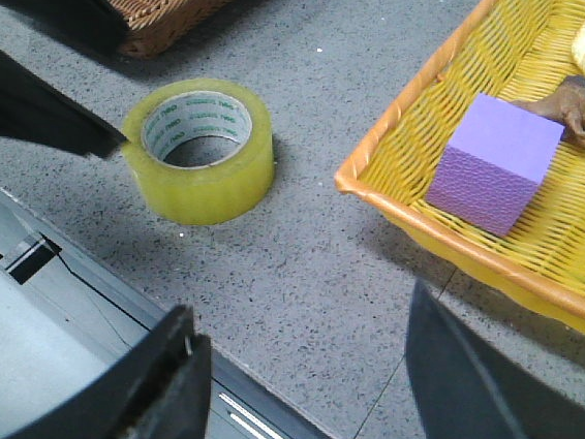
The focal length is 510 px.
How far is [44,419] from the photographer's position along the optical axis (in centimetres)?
7.3

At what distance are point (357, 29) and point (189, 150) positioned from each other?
22.3 cm

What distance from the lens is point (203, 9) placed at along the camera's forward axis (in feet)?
1.596

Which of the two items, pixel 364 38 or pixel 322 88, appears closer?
pixel 322 88

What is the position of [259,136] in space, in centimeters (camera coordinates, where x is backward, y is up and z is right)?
(-36.7, 6.0, -2.4)

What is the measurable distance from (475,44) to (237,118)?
0.674 ft

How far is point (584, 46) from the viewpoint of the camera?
1.411ft

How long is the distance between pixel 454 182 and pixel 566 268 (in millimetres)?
93

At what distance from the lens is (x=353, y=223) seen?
1.241 feet

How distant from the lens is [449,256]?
305 millimetres

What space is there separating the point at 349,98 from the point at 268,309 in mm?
216

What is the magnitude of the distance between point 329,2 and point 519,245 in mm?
338

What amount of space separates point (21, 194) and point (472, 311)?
13.59 inches

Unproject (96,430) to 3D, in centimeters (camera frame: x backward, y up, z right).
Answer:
(-6.9, -2.8, -2.6)

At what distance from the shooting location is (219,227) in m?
0.380

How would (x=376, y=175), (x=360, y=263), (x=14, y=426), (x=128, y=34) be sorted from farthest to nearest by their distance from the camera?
(x=14, y=426) → (x=360, y=263) → (x=376, y=175) → (x=128, y=34)

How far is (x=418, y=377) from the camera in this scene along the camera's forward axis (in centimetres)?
10.7

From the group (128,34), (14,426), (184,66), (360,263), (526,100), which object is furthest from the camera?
(14,426)

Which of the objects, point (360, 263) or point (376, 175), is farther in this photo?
point (360, 263)

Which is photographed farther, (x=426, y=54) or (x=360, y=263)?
(x=426, y=54)

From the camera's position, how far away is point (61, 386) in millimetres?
1143

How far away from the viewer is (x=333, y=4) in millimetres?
541

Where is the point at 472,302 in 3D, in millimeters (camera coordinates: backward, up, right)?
(-340, -54, 119)
